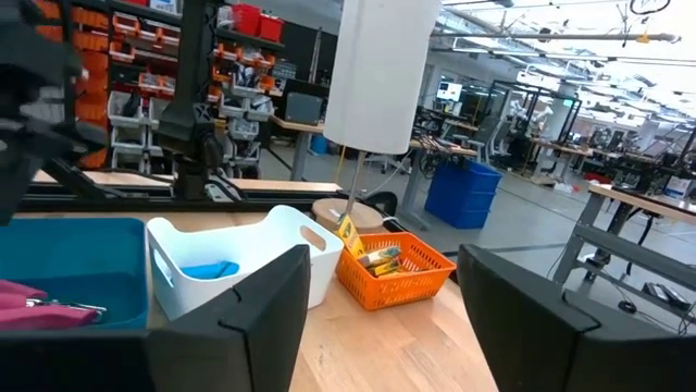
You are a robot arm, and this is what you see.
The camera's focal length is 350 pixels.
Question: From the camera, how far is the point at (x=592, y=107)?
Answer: about 473.2 cm

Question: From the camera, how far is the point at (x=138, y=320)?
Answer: about 27.0 cm

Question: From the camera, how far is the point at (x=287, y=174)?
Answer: about 334.3 cm

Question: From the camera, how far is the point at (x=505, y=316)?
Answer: about 8.0 cm

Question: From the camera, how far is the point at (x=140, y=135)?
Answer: about 203.5 cm

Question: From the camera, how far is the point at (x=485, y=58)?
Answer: about 510.9 cm

